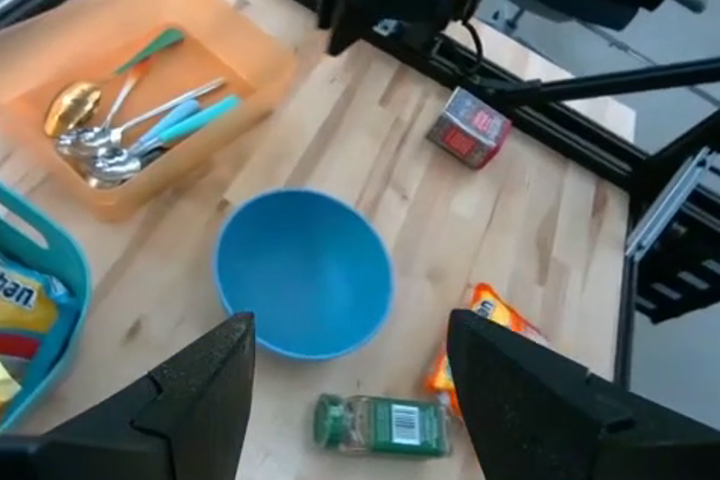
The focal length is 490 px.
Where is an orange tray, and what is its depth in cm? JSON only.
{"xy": [67, 47], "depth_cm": 48.9}
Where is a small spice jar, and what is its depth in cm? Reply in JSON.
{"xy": [363, 424], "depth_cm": 38.2}
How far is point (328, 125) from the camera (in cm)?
57.0
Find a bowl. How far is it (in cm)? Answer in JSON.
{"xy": [303, 272], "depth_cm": 46.3}
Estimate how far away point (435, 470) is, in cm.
42.1
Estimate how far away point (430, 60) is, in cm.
64.8
